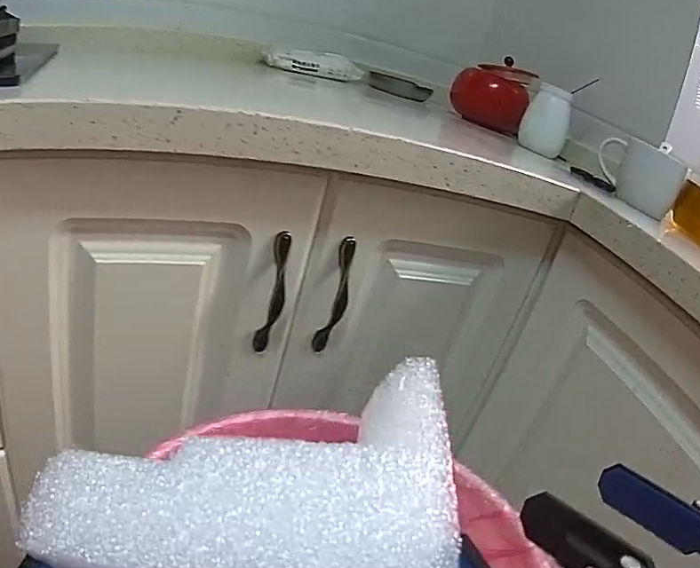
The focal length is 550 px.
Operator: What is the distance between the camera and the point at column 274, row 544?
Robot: 90 millimeters
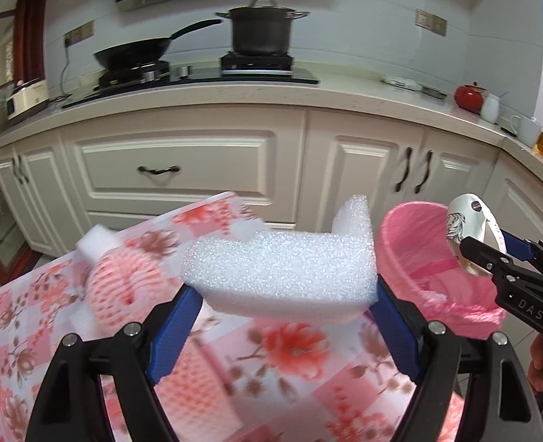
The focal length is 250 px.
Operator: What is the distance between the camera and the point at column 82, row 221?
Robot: 736 millimeters
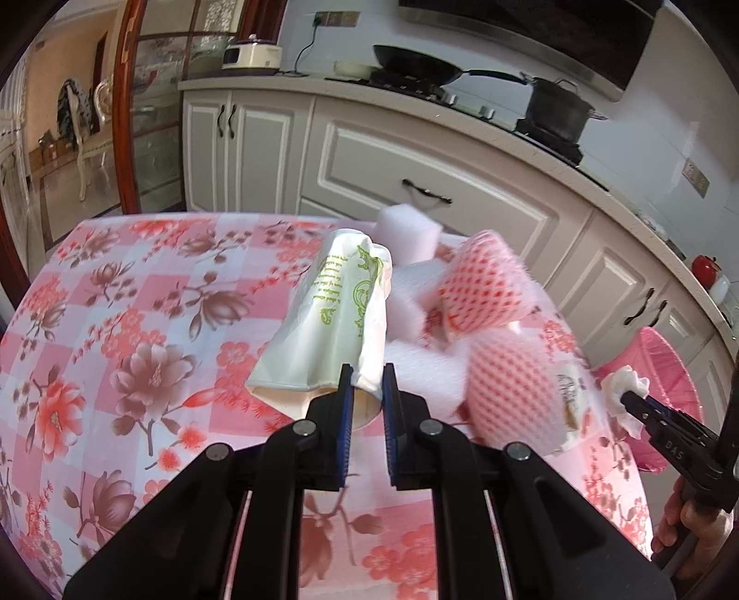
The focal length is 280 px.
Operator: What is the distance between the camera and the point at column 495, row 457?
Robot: 69 millimeters
